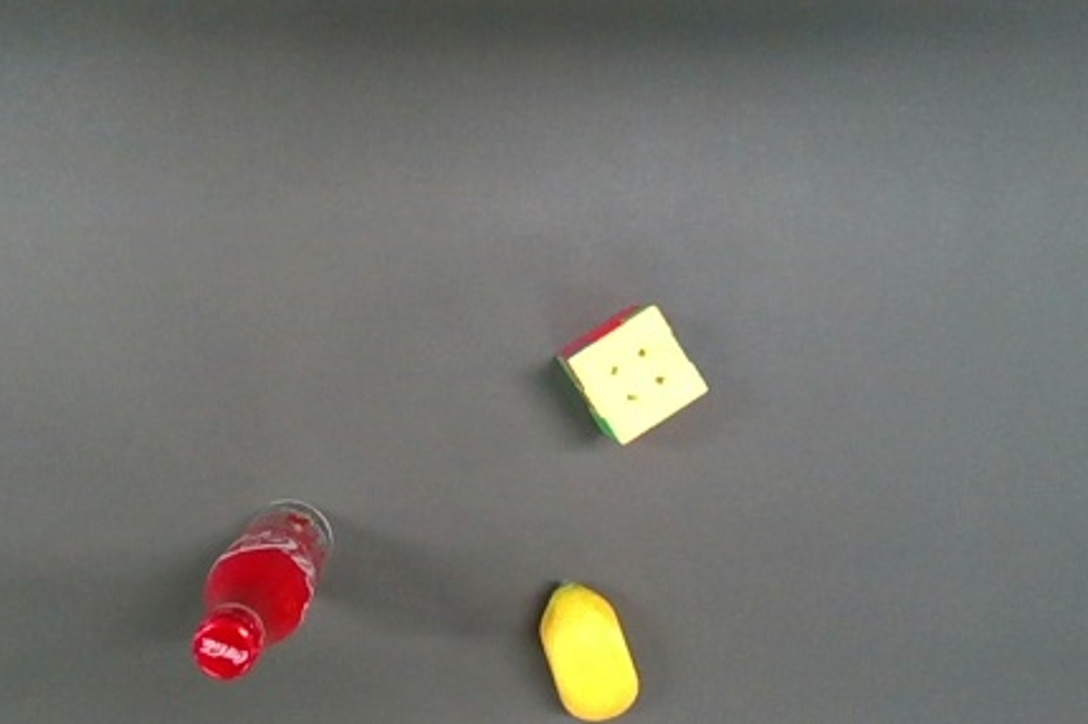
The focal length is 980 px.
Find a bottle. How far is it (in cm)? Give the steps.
Location: (264, 575)
Endpoints: (213, 567), (305, 613)
Span in pixels = √((305 − 213)² + (613 − 567)²) = 103 px
True span ≈ 5.2 cm
Distance = focal length × true span ÷ span in pixels = 980 × 5.2 ÷ 103 = 49.5 cm
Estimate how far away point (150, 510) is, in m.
0.601
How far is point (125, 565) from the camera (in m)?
0.605
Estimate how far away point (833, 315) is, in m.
0.588
